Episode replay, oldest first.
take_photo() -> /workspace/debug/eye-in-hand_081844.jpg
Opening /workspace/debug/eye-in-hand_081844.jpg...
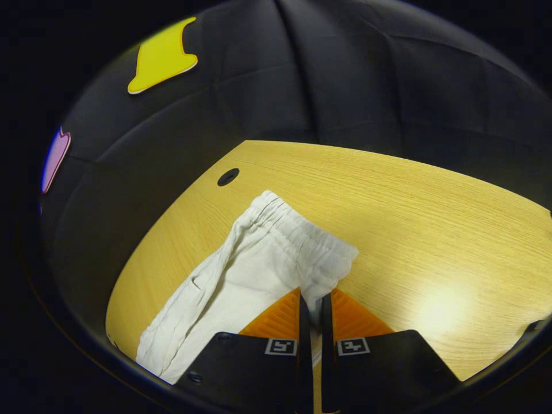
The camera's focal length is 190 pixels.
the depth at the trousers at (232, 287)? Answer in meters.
0.166 m
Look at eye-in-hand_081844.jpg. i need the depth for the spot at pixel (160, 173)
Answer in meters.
0.386 m
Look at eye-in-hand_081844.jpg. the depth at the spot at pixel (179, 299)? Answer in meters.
0.183 m
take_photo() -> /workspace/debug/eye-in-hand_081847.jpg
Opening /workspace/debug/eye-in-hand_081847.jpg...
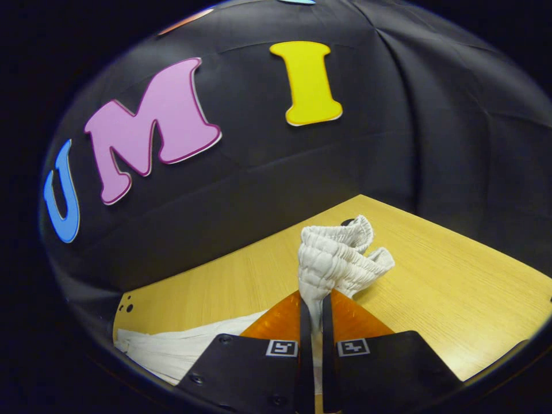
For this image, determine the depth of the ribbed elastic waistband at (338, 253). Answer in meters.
0.134 m
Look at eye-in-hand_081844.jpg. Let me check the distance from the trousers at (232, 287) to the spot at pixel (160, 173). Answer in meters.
0.373 m
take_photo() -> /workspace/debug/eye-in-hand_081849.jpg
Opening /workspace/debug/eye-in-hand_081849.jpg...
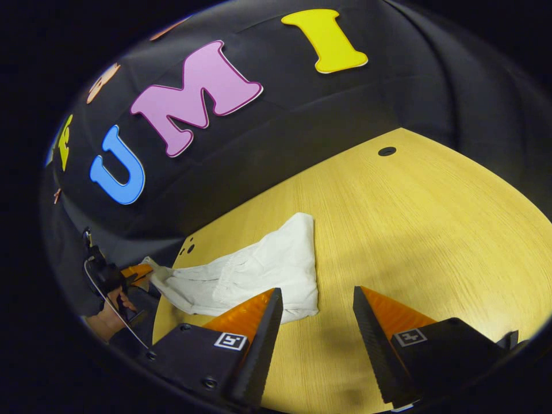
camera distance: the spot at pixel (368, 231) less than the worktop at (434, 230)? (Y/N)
N
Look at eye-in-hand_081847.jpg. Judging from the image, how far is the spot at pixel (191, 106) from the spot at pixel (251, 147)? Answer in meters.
0.194 m
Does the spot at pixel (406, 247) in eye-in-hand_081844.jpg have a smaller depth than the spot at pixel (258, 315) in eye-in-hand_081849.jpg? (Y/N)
N
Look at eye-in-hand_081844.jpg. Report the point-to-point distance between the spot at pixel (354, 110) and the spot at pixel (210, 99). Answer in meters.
0.409 m
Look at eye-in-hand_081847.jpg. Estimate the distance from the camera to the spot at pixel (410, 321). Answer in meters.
0.157 m
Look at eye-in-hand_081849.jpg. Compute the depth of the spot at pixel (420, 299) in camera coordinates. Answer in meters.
0.149 m
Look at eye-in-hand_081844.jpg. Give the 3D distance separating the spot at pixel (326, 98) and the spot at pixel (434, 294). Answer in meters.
0.566 m
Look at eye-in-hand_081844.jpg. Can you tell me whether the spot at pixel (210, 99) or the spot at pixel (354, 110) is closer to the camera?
the spot at pixel (210, 99)
